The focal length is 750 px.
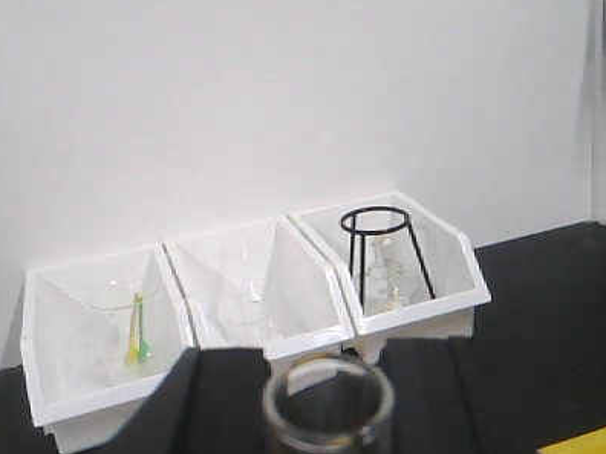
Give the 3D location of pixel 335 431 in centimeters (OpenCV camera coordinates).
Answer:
(0.4, 2.7, 9.8)

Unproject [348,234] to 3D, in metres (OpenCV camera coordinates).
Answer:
(0.055, 0.009, 0.912)

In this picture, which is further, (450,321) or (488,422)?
(450,321)

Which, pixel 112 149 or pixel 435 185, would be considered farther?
pixel 435 185

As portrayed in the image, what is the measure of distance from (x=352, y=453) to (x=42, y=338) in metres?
0.734

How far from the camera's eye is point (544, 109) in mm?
1024

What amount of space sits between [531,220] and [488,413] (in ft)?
3.385

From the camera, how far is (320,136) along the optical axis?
934mm

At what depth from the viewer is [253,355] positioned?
0.363ft

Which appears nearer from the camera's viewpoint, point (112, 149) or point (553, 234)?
point (112, 149)

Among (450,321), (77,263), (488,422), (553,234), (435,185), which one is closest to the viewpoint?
(488,422)

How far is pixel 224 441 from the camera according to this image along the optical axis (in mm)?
93

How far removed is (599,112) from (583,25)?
0.410 ft

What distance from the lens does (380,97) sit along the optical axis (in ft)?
3.090

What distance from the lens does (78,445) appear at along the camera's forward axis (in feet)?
2.381

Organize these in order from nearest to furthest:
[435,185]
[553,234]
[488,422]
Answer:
1. [488,422]
2. [435,185]
3. [553,234]

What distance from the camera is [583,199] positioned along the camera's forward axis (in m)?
1.097

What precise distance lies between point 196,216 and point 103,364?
0.659 ft

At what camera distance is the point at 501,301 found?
90.9 centimetres

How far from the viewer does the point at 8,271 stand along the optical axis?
0.865 m

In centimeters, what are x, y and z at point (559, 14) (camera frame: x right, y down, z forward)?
(33.8, -28.1, 98.6)

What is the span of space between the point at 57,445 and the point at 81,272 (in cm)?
22.3

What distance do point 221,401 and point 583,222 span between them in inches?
43.01
